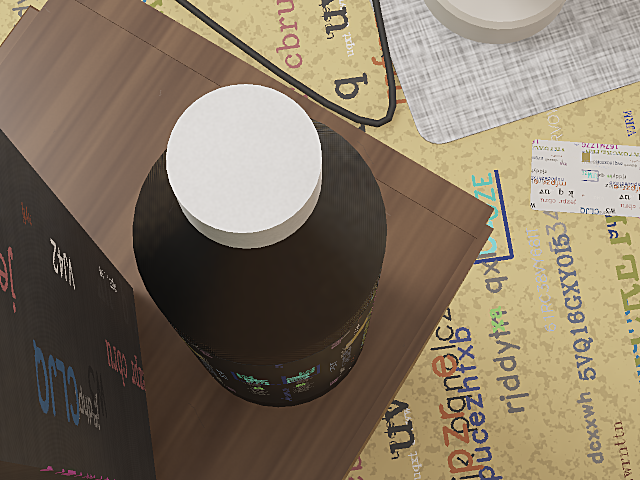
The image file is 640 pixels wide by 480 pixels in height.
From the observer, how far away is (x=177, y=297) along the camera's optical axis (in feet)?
0.870

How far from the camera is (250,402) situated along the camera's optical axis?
0.398m

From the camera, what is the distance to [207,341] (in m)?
0.271

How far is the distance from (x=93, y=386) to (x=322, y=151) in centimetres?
9.3

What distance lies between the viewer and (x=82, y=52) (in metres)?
0.428

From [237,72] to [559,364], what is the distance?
467mm

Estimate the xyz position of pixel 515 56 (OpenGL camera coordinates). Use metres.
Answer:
(0.147, 0.138, -0.873)

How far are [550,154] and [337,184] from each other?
62.5 centimetres

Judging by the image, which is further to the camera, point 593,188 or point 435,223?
point 593,188

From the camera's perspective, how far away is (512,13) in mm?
843

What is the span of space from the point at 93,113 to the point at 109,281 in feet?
0.298

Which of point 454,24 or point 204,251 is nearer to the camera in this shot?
point 204,251

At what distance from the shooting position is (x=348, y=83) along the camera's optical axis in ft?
2.857

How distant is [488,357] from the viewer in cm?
82.2

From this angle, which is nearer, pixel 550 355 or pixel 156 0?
pixel 550 355

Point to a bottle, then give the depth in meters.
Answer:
(262,245), 0.232 meters

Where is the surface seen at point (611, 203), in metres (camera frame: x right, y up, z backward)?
(0.212, 0.027, -0.848)

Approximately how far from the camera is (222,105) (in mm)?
227
